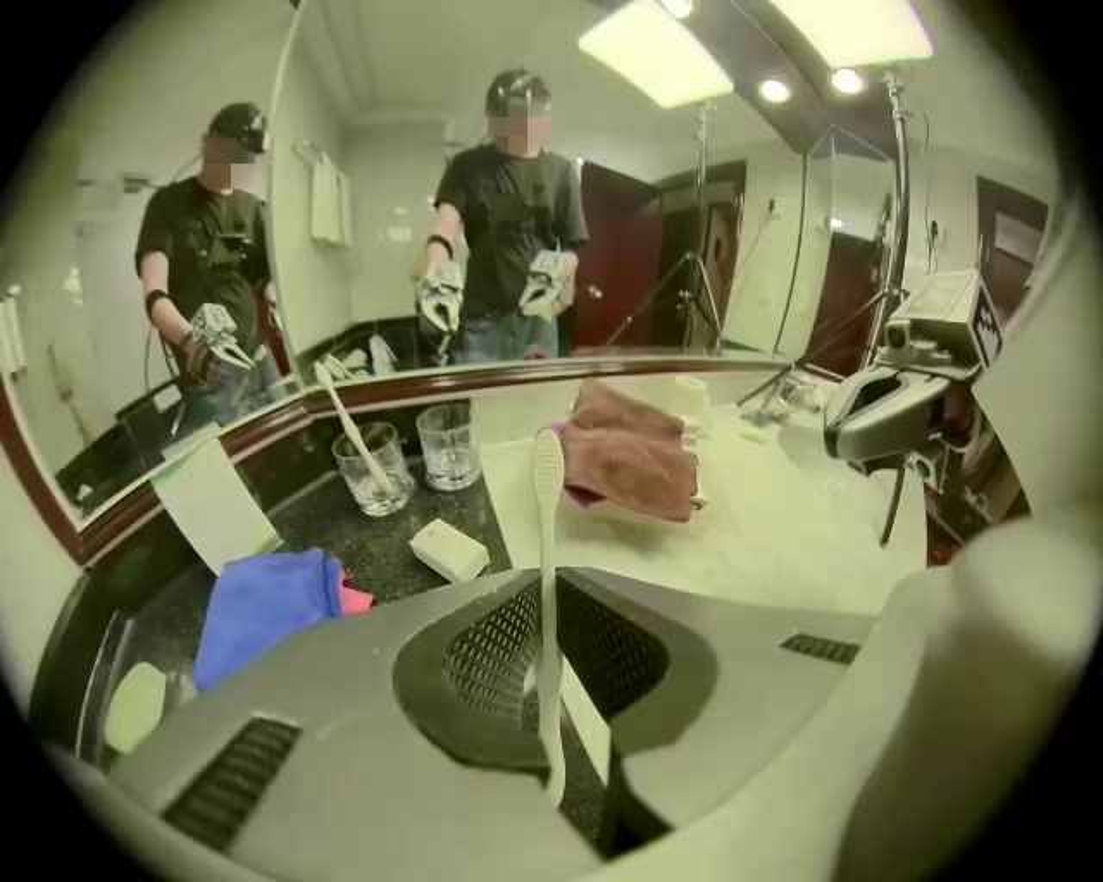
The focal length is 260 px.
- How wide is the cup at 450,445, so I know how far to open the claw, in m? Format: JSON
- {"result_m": 0.065}
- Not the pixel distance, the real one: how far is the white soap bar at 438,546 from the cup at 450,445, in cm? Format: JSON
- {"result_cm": 12.7}
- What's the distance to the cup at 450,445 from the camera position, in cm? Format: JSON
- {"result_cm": 31.1}
